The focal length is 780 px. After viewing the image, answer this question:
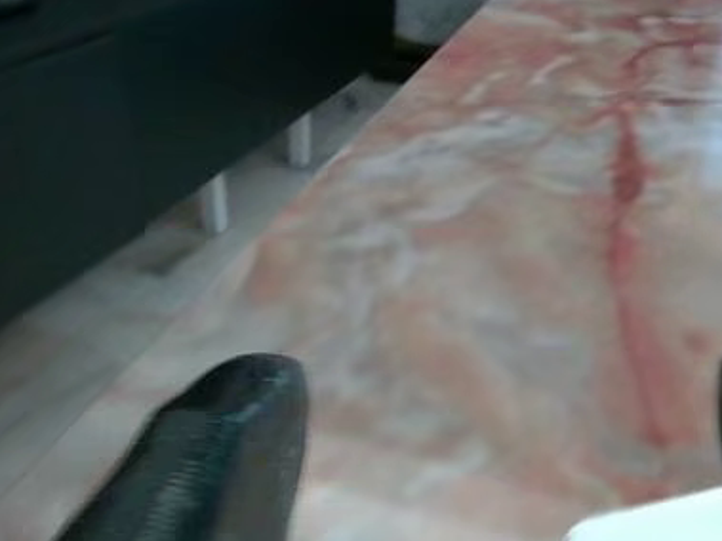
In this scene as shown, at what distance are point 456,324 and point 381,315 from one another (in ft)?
0.09

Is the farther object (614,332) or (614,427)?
(614,332)

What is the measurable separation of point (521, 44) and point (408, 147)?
20.9 cm

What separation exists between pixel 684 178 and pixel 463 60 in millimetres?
197

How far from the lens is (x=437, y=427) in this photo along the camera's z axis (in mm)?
227

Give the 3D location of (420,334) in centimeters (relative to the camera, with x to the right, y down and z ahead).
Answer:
(2.1, 2.2, 26.4)

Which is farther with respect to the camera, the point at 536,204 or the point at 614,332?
the point at 536,204

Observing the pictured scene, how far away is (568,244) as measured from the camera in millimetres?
317

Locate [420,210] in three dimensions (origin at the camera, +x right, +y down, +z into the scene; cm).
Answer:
(2.7, -2.6, 33.9)

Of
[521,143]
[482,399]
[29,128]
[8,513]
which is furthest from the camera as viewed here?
[29,128]

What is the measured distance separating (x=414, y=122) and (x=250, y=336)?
0.20 meters

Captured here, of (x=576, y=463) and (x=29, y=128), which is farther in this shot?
(x=29, y=128)

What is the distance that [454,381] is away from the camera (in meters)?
0.24

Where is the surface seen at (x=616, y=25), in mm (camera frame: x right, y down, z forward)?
(207, -199, 610)

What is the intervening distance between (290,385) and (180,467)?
2.5cm

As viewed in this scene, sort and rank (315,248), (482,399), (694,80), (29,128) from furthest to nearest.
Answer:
(29,128), (694,80), (315,248), (482,399)

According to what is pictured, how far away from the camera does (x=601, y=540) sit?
0.528 ft

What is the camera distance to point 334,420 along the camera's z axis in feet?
0.75

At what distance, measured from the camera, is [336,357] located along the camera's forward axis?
255 mm

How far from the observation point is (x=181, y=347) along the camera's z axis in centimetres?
25.9

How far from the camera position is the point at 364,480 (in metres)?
0.21

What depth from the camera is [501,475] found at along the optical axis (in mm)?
211

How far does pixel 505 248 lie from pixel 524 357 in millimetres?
71
